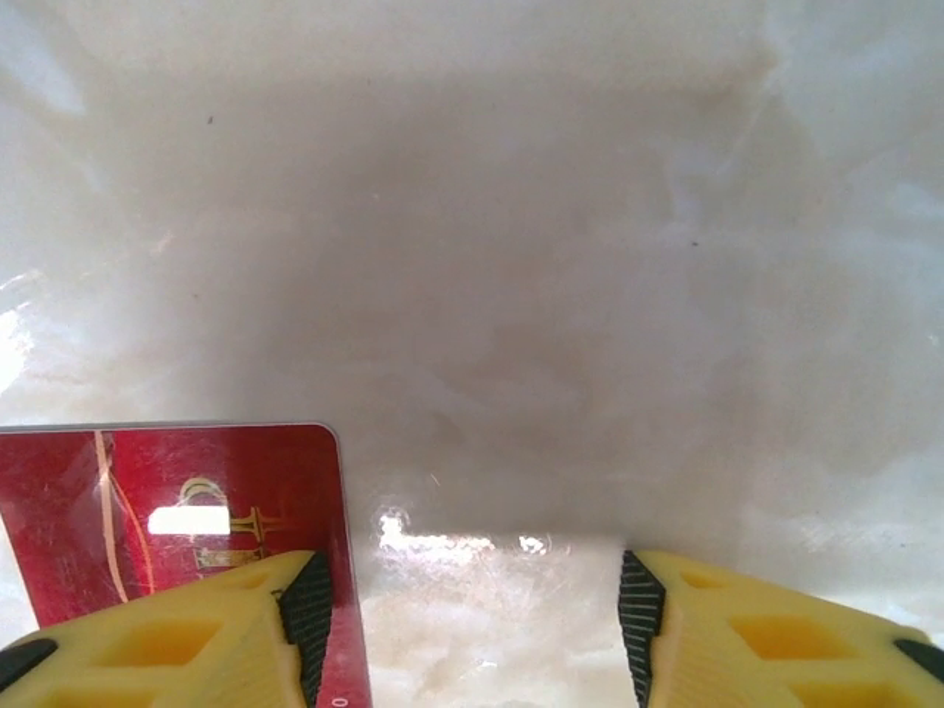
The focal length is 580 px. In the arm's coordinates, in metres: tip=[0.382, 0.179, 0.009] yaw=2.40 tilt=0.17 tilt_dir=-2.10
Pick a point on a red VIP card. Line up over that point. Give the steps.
Red VIP card: at (115, 515)
Spot straight below the gripper: (476, 577)
Error right in the image ≈ -0.057 m
Error up in the image ≈ 0.012 m
Image right, in the arm's axes = (cos(yaw), sin(yaw)) = (cos(2.40), sin(2.40)) = (-0.737, 0.675)
Image up, in the arm's axes = (-sin(yaw), cos(yaw)) = (-0.675, -0.737)
Move = error right × image right + error up × image up = -0.057 × (-0.737, 0.675) + 0.012 × (-0.675, -0.737) = (0.034, -0.047) m
New position = tip + move = (0.382, 0.179) + (0.034, -0.047) = (0.416, 0.132) m
Length of the move = √(0.034² + (-0.047)²) = 0.058 m
Lined up to begin with (within 0.02 m)? 0.058 ≥ 0.02, so no
